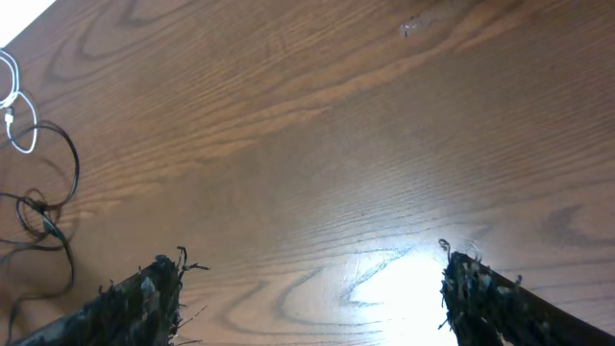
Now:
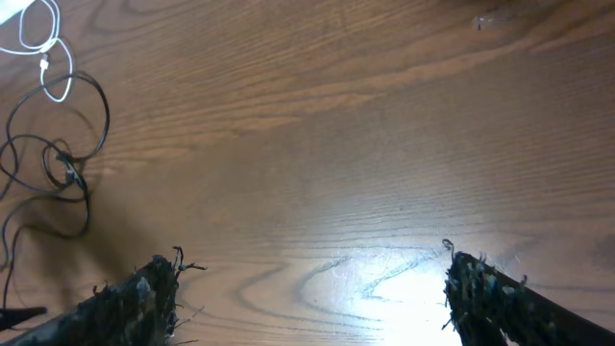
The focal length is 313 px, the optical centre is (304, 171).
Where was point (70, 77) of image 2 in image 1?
[35, 127]
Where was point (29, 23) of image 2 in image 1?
out of view
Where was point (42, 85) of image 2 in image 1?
[10, 138]
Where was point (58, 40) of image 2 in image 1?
[19, 94]
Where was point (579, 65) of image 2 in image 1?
[500, 59]
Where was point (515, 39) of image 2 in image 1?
[440, 41]
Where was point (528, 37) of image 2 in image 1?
[450, 37]
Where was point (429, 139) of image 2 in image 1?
[377, 145]
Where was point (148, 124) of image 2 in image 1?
[116, 164]
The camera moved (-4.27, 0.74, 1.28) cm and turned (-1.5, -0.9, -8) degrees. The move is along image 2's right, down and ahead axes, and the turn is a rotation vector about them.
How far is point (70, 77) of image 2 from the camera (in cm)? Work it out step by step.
Match in image 1: (35, 127)
Lens distortion: small
Corrected for the turn = (35, 127) rotated by (1.5, 0.9, 8) degrees = (51, 83)
Shift in x = 51 - 70 = -19 px
Pixels from centre = 51 - 304 = -253 px
Depth = (focal length × move right - pixels from centre × move ahead) / shift = (313 × (-4.27) - (-253) × 1.28) / (-19) = (-1336.51 - (-323.84)) / (-19) = -1012.67 / (-19) = 53.3 cm
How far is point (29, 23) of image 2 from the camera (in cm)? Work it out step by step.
Match in image 1: out of view, so can't triangulate
Depth by eye ≈ 57.9 cm
